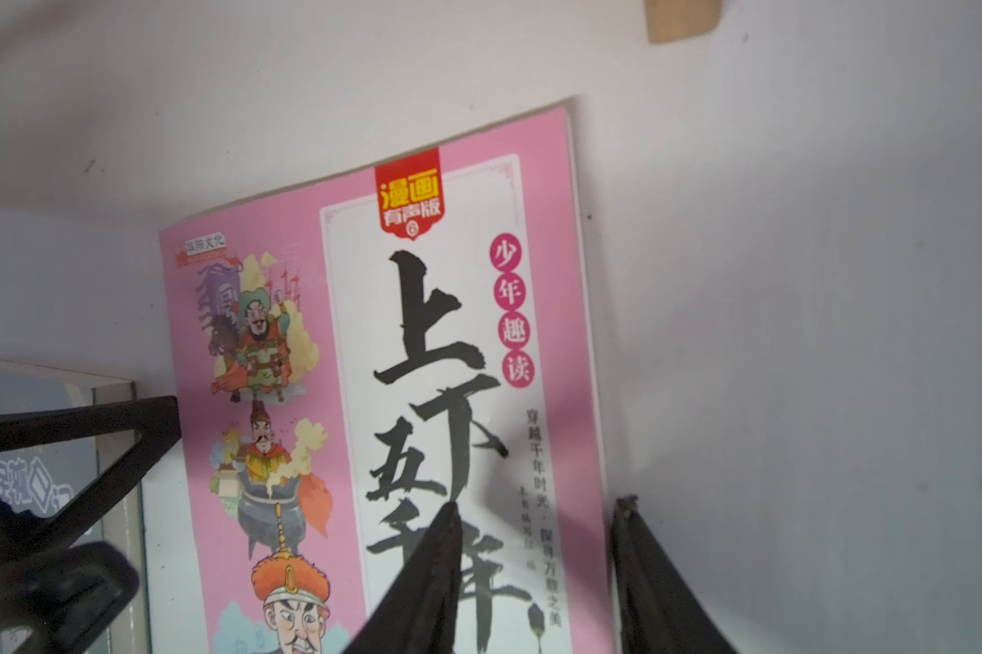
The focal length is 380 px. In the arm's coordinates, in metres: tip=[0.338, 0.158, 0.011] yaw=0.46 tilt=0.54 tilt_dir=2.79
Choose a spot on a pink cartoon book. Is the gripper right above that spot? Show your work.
Pink cartoon book: pixel (378, 305)
Going straight down, the gripper lands at: (539, 517)
Error right in the image: about -0.051 m
Error up in the image: about 0.050 m
Image right, in the arm's axes = (cos(yaw), sin(yaw)) = (cos(0.46), sin(0.46)) = (0.896, 0.444)
Image up, in the arm's axes = (-sin(yaw), cos(yaw)) = (-0.444, 0.896)
Move = error right * image right + error up * image up = -0.051 * (0.896, 0.444) + 0.050 * (-0.444, 0.896) = (-0.068, 0.022) m
New position = tip + move = (0.338, 0.158) + (-0.068, 0.022) = (0.270, 0.180) m
Distance to move = sqrt((-0.068)^2 + 0.022^2) = 0.071 m
Lined up (within 0.02 m)? 0.071 >= 0.02, so no
